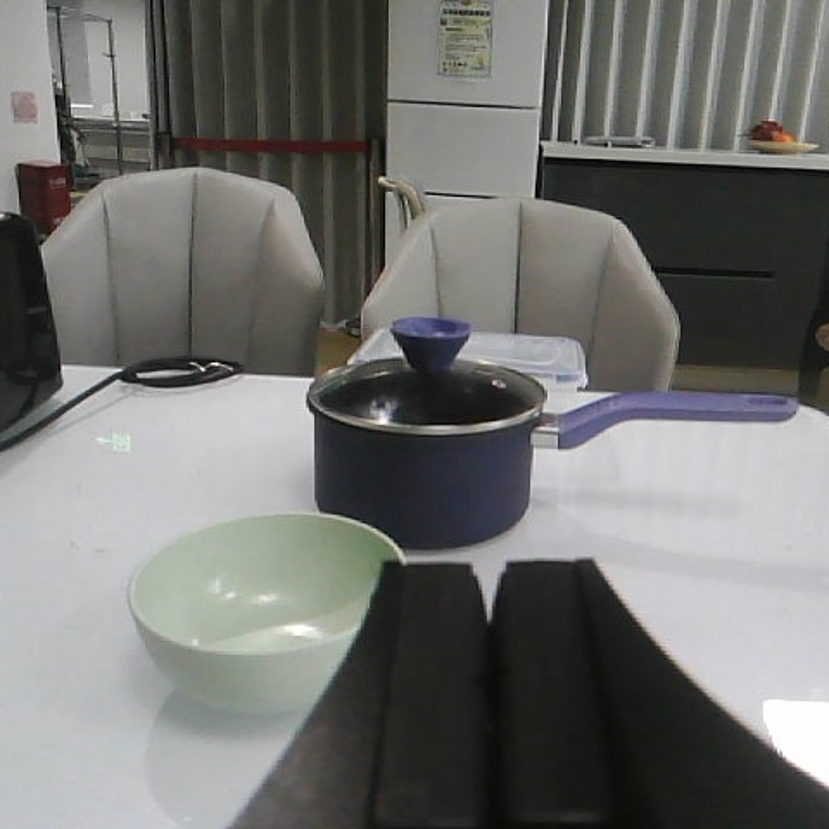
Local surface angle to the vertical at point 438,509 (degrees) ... 5
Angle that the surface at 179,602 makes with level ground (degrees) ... 73
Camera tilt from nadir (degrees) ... 70
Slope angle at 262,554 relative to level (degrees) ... 78
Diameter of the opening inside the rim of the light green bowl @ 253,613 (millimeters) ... 131
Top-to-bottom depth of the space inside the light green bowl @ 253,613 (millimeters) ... 55
